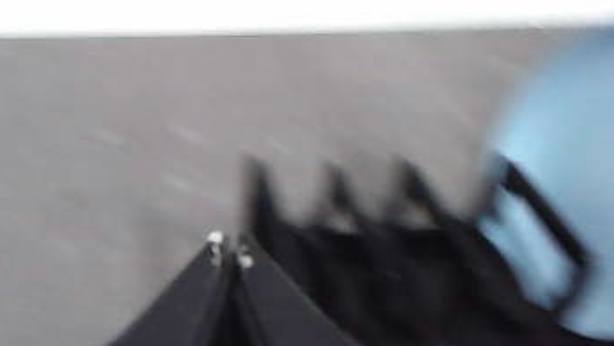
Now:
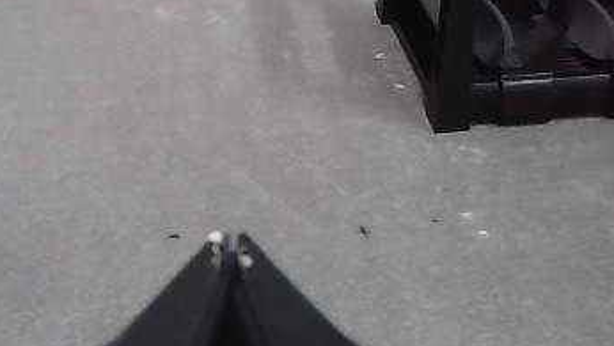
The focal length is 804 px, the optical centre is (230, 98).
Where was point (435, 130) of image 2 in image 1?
out of view
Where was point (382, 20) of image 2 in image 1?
hidden
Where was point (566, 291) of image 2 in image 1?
out of view
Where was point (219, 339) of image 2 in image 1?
on the gripper
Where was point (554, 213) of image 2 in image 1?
out of view
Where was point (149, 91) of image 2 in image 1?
[46, 343]
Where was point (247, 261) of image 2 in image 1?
on the gripper
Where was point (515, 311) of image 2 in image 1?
out of view
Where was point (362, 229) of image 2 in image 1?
out of view
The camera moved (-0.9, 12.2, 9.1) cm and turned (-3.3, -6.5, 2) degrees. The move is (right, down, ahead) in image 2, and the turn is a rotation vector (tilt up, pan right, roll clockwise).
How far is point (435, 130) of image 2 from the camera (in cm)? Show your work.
In image 1: out of view, so can't triangulate
Estimated depth ≈ 36.0 cm
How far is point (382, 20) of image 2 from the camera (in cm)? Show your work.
In image 1: hidden, so can't triangulate
Estimated depth ≈ 44.8 cm
